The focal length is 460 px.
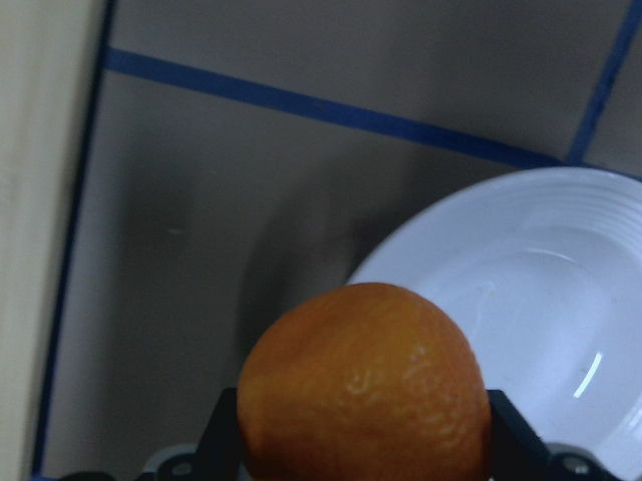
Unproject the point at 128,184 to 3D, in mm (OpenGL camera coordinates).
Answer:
(-91, 25, -215)

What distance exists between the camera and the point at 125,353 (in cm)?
23.9

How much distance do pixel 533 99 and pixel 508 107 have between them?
1.3 cm

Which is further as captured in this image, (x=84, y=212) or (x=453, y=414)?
(x=84, y=212)

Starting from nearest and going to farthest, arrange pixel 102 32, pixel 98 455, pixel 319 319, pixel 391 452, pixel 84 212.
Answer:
pixel 391 452 → pixel 319 319 → pixel 102 32 → pixel 84 212 → pixel 98 455

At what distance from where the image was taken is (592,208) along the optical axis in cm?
21.8

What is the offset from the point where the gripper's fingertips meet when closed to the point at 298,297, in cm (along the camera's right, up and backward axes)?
(-2.6, 2.8, -8.3)

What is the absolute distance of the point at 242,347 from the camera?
0.810 ft

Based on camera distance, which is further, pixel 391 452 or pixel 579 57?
pixel 579 57

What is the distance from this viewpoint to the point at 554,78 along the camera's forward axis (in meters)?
0.228

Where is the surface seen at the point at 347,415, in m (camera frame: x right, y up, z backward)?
(0.006, -0.045, -0.118)

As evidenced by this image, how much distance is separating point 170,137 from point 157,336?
101 mm

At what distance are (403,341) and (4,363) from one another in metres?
0.198

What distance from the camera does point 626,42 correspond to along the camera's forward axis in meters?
0.228

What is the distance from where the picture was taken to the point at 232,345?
0.806ft

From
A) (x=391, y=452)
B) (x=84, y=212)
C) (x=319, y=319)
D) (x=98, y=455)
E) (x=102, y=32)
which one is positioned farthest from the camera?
(x=98, y=455)

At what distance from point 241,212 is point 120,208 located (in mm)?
56

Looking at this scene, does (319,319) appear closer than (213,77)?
Yes

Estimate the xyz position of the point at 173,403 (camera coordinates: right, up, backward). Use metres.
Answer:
(-0.083, -0.089, -0.251)

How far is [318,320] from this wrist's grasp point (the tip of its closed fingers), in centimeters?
4.5

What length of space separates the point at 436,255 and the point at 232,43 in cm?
13.2

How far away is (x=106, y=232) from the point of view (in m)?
0.220

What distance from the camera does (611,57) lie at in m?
0.229

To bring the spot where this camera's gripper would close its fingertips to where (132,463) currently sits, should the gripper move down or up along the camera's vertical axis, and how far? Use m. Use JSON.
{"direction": "down", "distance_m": 0.067}

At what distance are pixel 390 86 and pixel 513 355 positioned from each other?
0.539 ft

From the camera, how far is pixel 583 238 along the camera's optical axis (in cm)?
22.9

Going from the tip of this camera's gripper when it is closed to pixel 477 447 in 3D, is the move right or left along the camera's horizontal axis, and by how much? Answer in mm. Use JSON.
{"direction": "right", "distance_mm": 29}
